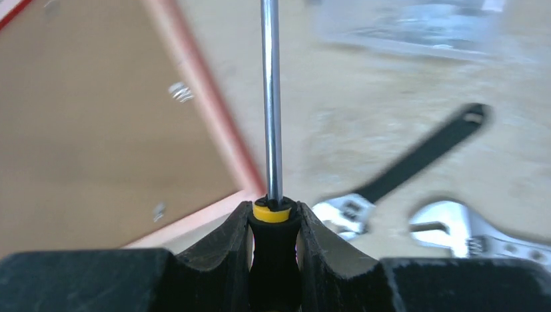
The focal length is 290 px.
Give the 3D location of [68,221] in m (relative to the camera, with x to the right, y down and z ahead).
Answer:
(-0.258, 0.082, 0.361)

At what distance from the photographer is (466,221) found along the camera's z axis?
0.25 metres

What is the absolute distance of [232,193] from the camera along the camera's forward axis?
31.3 centimetres

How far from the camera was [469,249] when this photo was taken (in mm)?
248

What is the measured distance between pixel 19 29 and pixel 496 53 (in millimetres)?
513

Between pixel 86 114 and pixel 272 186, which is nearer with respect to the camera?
pixel 272 186

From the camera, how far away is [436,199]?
0.865 ft

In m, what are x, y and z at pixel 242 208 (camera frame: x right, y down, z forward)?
(-0.015, 0.023, 0.128)

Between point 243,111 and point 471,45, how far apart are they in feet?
0.70

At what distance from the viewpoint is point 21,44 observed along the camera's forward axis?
1.166ft

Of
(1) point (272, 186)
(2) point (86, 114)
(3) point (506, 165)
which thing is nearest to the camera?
(1) point (272, 186)

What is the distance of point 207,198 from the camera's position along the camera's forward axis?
0.32 meters

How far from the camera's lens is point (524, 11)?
23.0 centimetres

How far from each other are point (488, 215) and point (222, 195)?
258 mm

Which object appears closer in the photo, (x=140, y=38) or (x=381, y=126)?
(x=381, y=126)

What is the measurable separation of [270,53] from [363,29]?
18.0cm

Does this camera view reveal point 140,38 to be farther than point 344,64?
Yes

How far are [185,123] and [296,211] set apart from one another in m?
0.23

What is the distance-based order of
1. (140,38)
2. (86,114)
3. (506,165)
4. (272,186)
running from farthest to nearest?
(86,114)
(140,38)
(506,165)
(272,186)

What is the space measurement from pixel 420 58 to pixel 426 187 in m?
0.12

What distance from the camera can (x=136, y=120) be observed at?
0.33m

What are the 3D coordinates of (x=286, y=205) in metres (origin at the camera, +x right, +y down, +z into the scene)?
(0.005, 0.021, 0.125)

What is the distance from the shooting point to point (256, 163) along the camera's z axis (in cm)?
30.2
